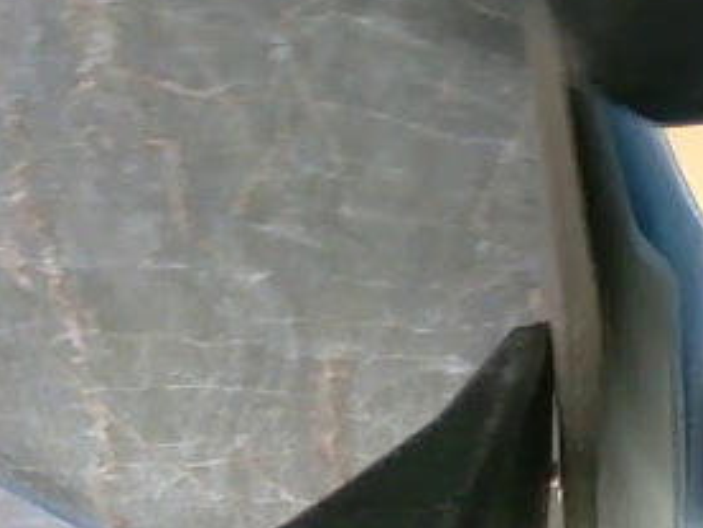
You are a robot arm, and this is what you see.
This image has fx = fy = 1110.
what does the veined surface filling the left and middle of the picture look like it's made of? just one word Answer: marble
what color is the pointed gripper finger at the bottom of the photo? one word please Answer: black
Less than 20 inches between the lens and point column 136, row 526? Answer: Yes.
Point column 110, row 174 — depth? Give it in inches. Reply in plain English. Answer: Maybe 8.1 inches.
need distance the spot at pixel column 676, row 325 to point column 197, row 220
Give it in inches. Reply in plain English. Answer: ~4.3 inches
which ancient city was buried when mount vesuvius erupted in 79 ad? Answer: pompeii was buried by that eruption, along with nearby towns like herculaneum.
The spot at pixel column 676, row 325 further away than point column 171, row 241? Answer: No.
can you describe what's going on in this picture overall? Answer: it's a blurry close-up dominated by a grey surface with white and rusty-brown veins, like marble. dark gripper parts show at the bottom and the top right. along the right side there's a brownish edge, then something grey-green and something blue.
